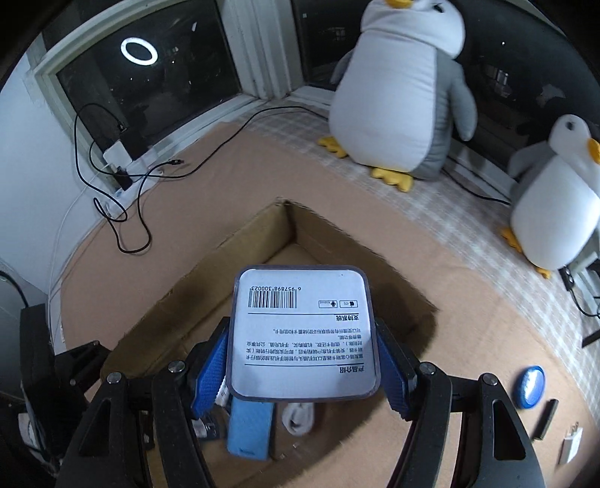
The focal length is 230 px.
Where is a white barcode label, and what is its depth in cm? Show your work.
Pixel: (263, 297)
Endpoints: (248, 297), (296, 298)
Apparent span = √((296 - 248)² + (298 - 297)²) = 48 px
Physical span ≈ 2.2 cm
Depth = focal length × physical span / apparent span = 230 × 2.2 / 48 = 10.5 cm
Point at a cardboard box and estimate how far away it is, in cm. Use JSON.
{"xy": [286, 232], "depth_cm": 23.5}
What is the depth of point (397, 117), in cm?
21.4
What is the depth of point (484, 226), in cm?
23.6
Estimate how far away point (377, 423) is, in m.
0.157
